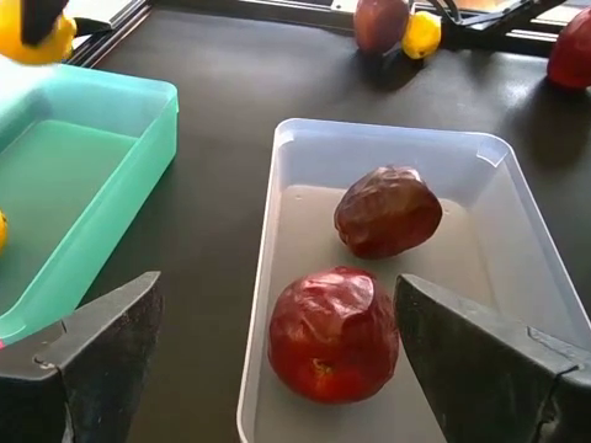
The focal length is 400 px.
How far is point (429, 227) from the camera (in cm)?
27.5
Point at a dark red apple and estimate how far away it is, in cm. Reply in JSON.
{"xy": [333, 327], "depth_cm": 19.5}
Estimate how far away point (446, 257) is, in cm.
31.1
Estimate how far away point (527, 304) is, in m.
0.268
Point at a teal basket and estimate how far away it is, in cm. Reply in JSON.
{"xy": [51, 143], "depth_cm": 40.4}
